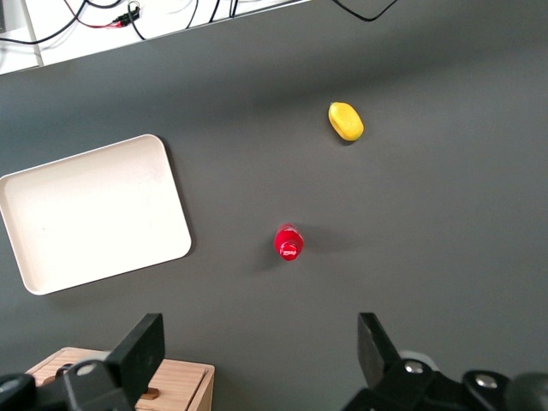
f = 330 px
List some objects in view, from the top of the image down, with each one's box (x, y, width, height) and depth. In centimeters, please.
- yellow mango: [328, 102, 37, 39]; 65.7 cm
- white rectangular tray: [0, 134, 191, 161]; 69.3 cm
- red bottle: [274, 223, 30, 38]; 53.8 cm
- wooden box: [27, 348, 188, 63]; 62.2 cm

